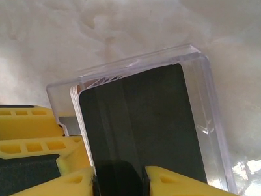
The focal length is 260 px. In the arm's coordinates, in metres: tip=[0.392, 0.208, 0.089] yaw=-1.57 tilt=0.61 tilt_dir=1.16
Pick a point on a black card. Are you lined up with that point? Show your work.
Black card: at (140, 118)
Going straight down, the gripper lands at: (122, 179)
Error right in the image ~ 0.000 m
Error up in the image ~ 0.018 m
Image right, in the arm's axes = (cos(yaw), sin(yaw)) = (cos(-1.57), sin(-1.57)) = (0.001, -1.000)
Image up, in the arm's axes = (-sin(yaw), cos(yaw)) = (1.000, 0.001)
Move = error right * image right + error up * image up = 0.000 * (0.001, -1.000) + 0.018 * (1.000, 0.001) = (0.018, 0.000) m
Target = tip + move = (0.392, 0.208) + (0.018, 0.000) = (0.410, 0.208) m
Distance to move = sqrt(0.018**2 + 0.000**2) = 0.018 m
Lined up (within 0.02 m)? 0.018 < 0.02, so yes
